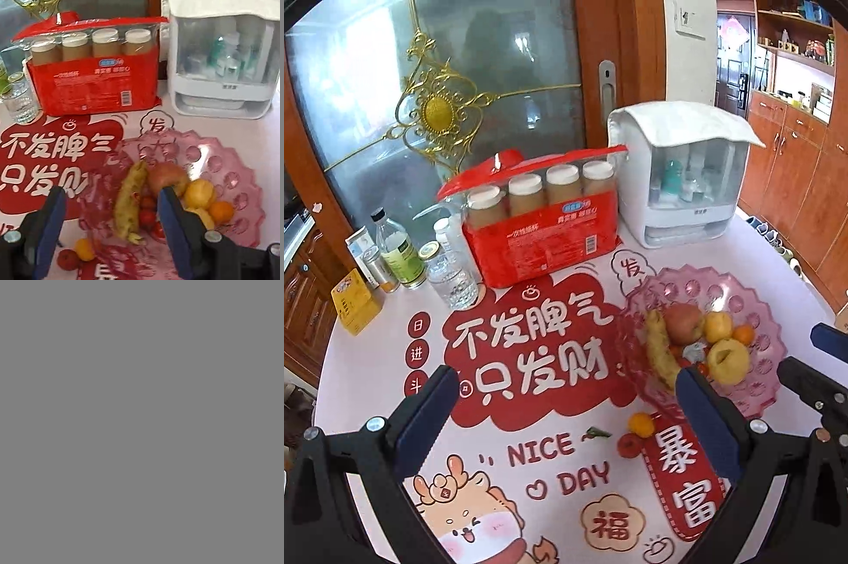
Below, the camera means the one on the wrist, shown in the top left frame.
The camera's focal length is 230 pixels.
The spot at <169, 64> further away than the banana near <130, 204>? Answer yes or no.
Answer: Yes.
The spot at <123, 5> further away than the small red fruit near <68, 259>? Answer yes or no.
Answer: Yes.
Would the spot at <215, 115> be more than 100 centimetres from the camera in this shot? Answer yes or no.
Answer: No.
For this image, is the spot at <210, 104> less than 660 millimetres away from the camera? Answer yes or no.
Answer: Yes.
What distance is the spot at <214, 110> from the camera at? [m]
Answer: Somewhere near 0.535 metres.
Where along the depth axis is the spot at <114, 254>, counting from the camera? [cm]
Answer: I'd say 27.9 centimetres.
